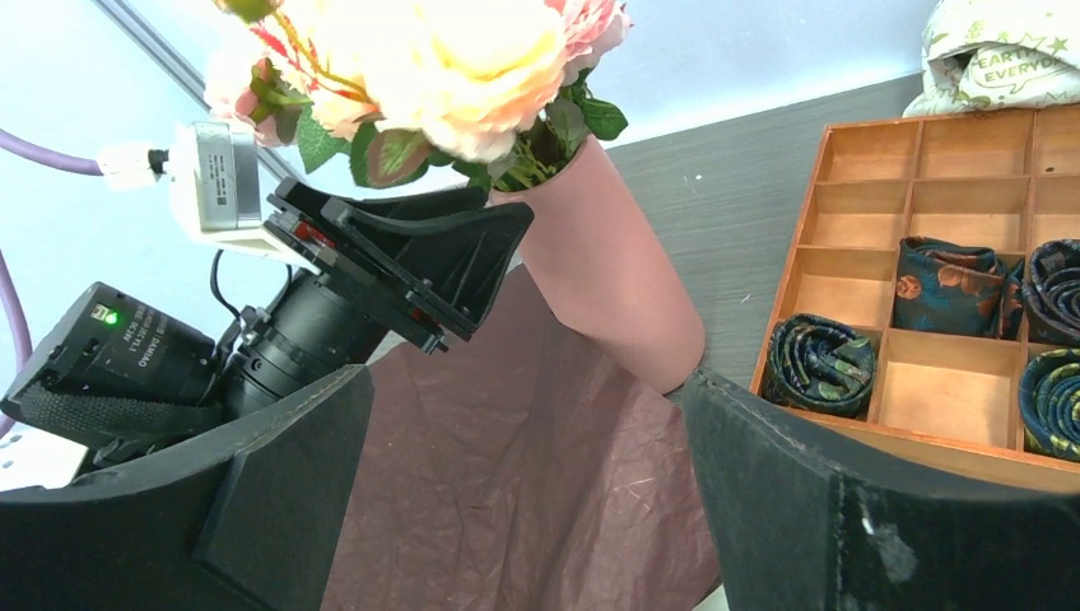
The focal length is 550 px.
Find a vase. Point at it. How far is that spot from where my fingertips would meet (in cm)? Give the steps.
Where the fingertips would meet: pixel (522, 379), depth ≈ 14.9 cm
Vase: pixel (594, 257), depth ≈ 40.8 cm
Ahead = object depth - fingertip depth = 40.8 - 14.9 = 25.9 cm
Right of the fingertips ≈ 4.8 cm
Down from the fingertips ≈ -5.8 cm
Straight-line distance = √(ahead² + right² + down²) = √(25.9² + 4.8² + (-5.8)²) = 27.0 cm
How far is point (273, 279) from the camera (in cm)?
105.8
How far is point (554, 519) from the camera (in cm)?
44.2
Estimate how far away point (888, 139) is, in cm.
56.6
